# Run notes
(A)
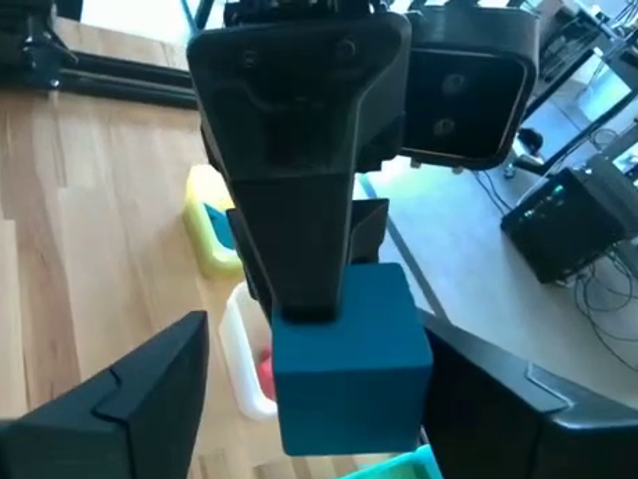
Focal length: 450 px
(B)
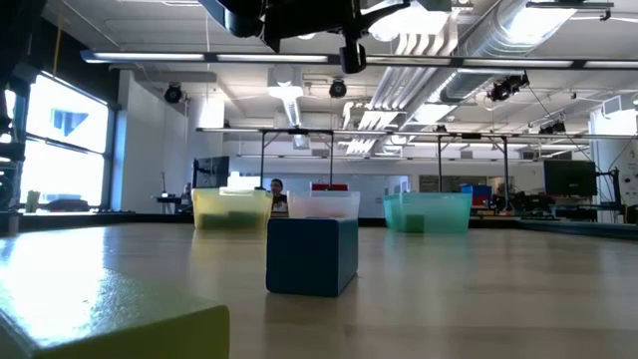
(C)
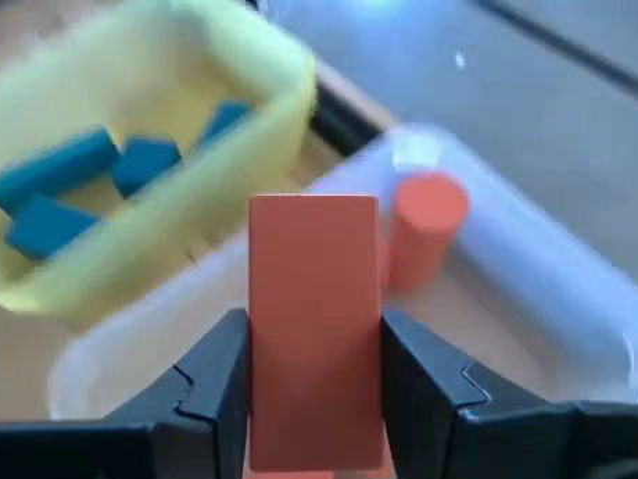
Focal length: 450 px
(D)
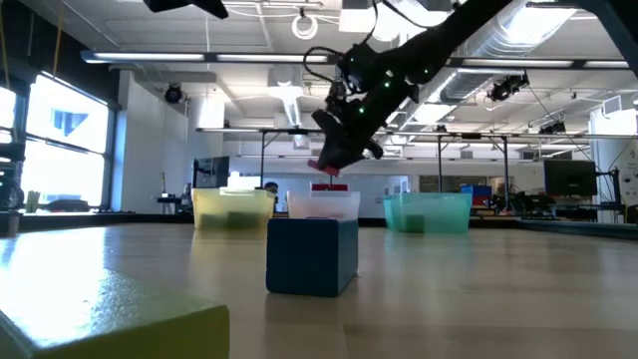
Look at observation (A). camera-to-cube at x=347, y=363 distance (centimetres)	8.9
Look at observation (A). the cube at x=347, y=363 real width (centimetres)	3.1
